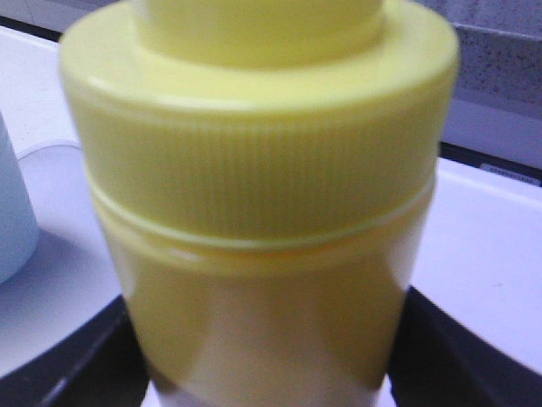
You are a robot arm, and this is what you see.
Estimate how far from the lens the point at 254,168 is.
5.1 centimetres

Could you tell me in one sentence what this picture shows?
A yellow container with a ribbed cap is seen up close between two dark gripper fingers, above a whitish surface with part of a pale object at the left.

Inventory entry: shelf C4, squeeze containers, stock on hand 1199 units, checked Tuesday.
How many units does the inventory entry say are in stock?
1199 units

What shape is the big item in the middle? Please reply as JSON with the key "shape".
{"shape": "roughly cylindrical"}

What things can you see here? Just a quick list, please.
Yellow ribbed-cap container, pale rounded object, white surface, dark gripper fingers

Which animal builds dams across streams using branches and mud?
Beavers build dams out of branches and mud.

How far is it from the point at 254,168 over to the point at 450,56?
3.9 centimetres

